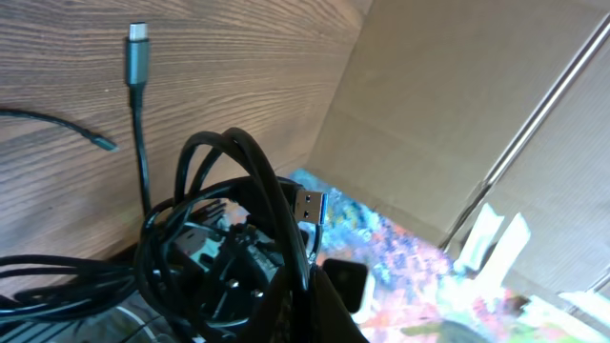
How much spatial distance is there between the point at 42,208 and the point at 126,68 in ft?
0.48

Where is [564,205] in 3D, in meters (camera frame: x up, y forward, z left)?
(-0.073, 0.677, -0.571)

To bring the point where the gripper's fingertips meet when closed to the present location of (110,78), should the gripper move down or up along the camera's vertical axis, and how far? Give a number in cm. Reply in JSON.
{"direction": "up", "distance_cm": 11.6}

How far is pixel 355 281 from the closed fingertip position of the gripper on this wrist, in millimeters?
172

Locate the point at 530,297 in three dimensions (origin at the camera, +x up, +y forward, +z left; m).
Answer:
(-0.315, 0.768, -0.562)

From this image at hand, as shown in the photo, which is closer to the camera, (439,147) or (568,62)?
(568,62)

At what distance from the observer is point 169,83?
32.9cm

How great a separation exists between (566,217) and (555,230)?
38mm

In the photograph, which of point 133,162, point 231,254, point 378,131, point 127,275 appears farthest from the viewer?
point 378,131

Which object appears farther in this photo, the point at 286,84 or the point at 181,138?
the point at 286,84

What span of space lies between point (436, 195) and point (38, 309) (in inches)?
30.76

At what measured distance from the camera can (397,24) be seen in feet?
2.34

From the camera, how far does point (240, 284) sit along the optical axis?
241 mm

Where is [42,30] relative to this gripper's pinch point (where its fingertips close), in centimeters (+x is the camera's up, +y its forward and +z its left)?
(13.1, 11.6, 18.0)

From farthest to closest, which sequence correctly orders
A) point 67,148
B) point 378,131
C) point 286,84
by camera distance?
1. point 378,131
2. point 286,84
3. point 67,148

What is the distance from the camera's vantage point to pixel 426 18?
685 mm

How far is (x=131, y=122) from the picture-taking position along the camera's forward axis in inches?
12.29

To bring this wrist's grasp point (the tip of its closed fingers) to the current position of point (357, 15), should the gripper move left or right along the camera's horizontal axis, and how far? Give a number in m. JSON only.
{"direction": "right", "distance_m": 0.116}

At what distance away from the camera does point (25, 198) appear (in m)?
0.26

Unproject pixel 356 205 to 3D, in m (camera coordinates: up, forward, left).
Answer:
(-0.098, 0.919, -0.151)

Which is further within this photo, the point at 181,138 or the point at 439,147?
the point at 439,147

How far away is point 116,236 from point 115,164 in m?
0.11

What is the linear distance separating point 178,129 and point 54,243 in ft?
0.57

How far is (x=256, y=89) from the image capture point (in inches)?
19.09

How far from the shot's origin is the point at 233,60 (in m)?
0.40

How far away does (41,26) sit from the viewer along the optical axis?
0.687ft

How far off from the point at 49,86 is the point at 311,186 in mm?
776
